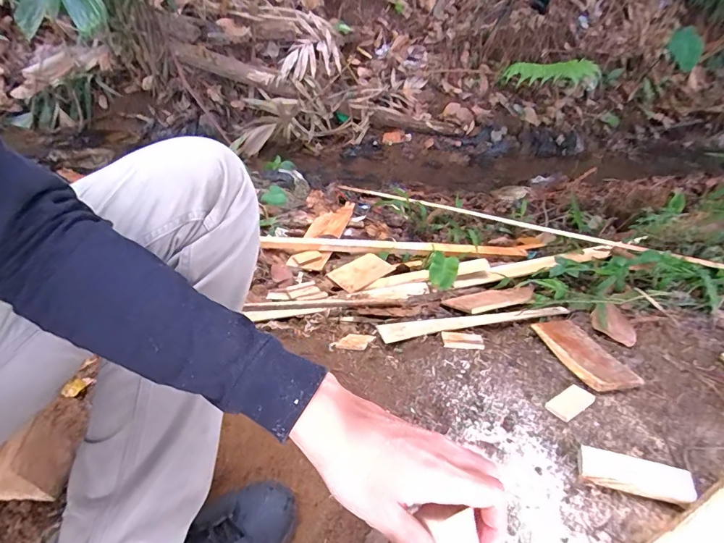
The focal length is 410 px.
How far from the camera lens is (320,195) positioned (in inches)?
56.85

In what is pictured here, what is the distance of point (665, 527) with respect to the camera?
1.556ft

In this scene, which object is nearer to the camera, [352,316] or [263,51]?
[352,316]

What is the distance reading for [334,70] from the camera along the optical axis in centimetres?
238.8

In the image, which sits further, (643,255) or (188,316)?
(643,255)

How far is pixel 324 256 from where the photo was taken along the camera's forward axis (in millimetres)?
1177

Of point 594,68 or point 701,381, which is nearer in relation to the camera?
point 701,381

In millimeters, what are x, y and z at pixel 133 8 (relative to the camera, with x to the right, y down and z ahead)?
(-1071, -1233, 1938)

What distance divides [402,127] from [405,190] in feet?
2.29

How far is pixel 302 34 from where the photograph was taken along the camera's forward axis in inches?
93.60

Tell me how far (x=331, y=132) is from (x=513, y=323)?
1802 millimetres

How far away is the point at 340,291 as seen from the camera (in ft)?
3.40

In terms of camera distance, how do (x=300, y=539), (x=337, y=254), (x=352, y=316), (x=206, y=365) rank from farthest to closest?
(x=337, y=254) > (x=352, y=316) > (x=300, y=539) > (x=206, y=365)

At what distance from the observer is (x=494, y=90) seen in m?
2.58

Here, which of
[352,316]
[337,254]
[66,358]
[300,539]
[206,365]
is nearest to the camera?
[206,365]

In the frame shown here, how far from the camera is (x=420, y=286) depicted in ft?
3.36

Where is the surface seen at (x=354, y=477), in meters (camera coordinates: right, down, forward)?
(-0.005, 0.134, 0.268)

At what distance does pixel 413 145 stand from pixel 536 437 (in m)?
2.03

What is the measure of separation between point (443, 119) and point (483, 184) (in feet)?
2.21

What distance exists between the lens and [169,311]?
28.3 centimetres

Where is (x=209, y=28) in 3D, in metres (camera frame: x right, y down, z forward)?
(-0.851, -1.356, 2.309)

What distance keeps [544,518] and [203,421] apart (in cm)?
40.3

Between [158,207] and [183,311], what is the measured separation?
0.14 metres
